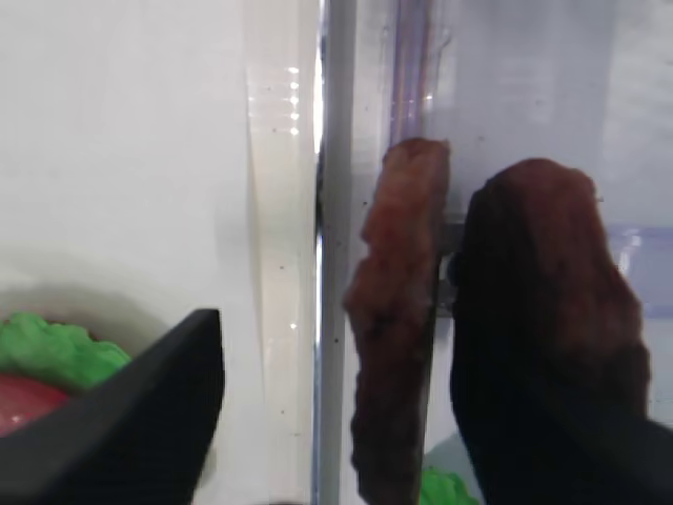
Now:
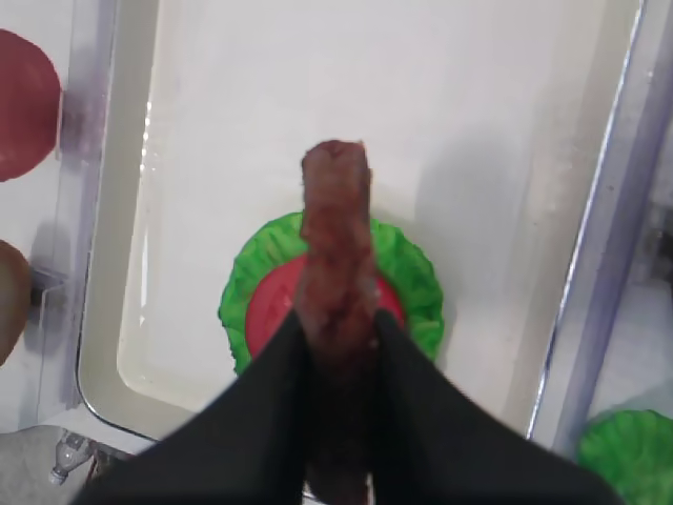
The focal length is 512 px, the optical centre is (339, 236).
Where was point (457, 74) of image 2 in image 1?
[110, 78]
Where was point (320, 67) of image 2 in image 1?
out of view
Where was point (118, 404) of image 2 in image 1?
out of view
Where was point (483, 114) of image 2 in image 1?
[165, 132]
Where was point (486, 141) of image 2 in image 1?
[182, 170]
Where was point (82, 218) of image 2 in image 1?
out of view
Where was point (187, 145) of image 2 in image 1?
out of view
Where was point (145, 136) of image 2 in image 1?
out of view
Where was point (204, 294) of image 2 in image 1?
out of view
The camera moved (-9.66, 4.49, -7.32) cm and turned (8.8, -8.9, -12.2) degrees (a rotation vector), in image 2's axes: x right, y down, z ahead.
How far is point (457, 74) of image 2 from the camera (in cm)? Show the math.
Same point in image 1: (110, 78)
Lens distortion: small
With the camera's turn undone = (110, 78) rotated by (-8.8, 8.9, 12.2) degrees = (233, 134)
Disparity in x = 233 - 457 = -224 px
Pixels from centre = 233 - 339 = -106 px
Depth = (focal length * move right - pixels from centre * move ahead) / disparity = (512 * (-9.66) - (-106) * (-7.32)) / (-224) = (-4945.92 - 775.92) / (-224) = -5721.84 / (-224) = 25.5 cm
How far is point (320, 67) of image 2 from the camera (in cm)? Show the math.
Same point in image 1: out of view, so can't triangulate
Depth by eye: about 27.3 cm
